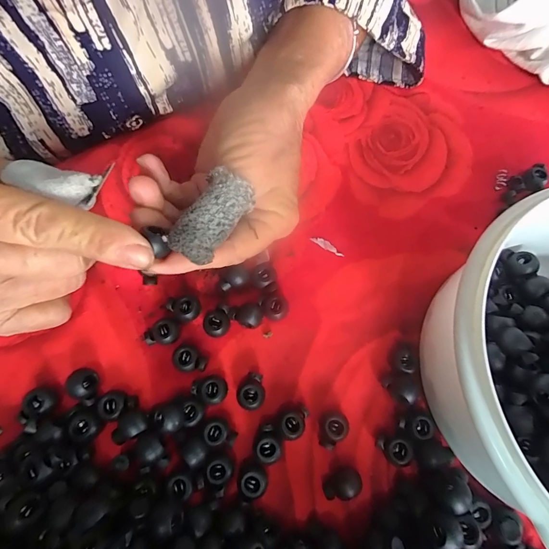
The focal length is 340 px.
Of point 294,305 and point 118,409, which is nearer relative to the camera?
point 118,409

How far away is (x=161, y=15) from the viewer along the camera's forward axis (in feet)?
0.601

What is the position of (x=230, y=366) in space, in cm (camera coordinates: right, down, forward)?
(-2.6, 5.4, 20.0)

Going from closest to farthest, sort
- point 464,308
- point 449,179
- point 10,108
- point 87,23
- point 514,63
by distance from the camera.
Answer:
1. point 464,308
2. point 87,23
3. point 10,108
4. point 449,179
5. point 514,63

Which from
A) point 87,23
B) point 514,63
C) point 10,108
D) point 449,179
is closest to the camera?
point 87,23

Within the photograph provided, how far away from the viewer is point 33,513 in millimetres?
146

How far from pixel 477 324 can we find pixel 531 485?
5.6cm

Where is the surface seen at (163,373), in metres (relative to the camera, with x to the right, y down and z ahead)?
(-0.064, 0.057, 0.196)

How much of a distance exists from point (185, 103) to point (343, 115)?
0.379ft

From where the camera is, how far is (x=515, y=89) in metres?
0.263

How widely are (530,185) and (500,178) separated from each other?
1.9 centimetres

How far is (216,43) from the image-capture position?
0.210 metres

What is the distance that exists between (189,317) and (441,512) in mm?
159

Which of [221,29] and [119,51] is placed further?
[221,29]

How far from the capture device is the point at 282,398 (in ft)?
0.636

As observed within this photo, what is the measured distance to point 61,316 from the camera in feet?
0.584

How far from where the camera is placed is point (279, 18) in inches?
9.02

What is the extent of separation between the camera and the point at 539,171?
230 mm

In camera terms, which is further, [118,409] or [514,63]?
[514,63]

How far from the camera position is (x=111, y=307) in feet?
0.667

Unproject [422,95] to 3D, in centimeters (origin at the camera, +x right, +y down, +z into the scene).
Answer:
(11.3, -13.6, 26.0)

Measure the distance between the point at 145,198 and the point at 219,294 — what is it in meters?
0.074

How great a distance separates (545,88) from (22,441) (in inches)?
16.23
